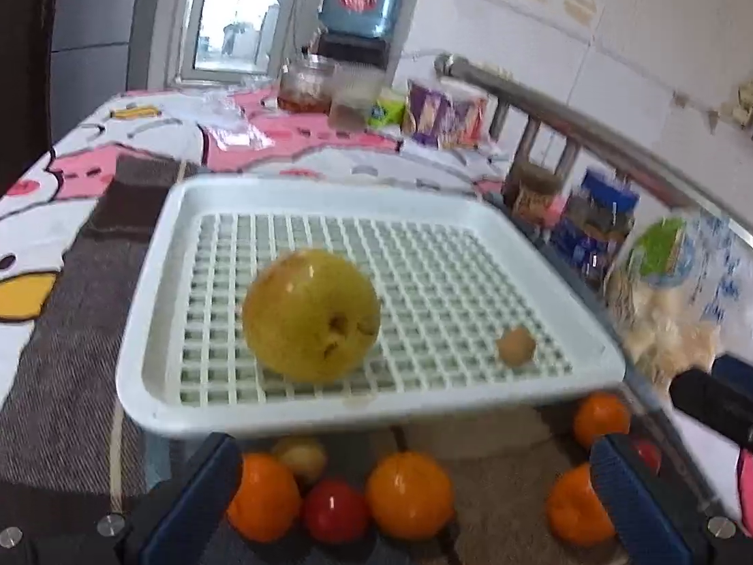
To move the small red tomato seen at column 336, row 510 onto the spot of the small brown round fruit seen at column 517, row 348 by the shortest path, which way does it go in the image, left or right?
Right.
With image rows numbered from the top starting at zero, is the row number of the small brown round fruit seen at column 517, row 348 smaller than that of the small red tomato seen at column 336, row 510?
Yes.
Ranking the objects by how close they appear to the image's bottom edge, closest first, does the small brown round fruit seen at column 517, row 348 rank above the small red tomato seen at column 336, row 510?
No.
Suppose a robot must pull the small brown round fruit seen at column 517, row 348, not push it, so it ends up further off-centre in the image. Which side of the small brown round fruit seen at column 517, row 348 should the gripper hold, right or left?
Right.
